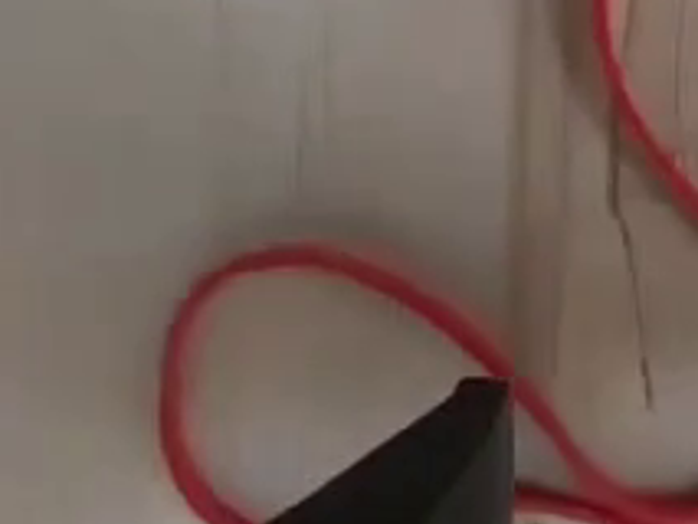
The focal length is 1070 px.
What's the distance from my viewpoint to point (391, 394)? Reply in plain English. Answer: 117 mm.
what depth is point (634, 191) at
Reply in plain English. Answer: It's about 107 mm away.
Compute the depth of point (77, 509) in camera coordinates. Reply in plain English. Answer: 127 mm, roughly.
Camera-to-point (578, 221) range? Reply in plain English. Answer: Roughly 109 mm from the viewpoint.
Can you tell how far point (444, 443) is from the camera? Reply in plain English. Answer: Roughly 90 mm from the viewpoint.
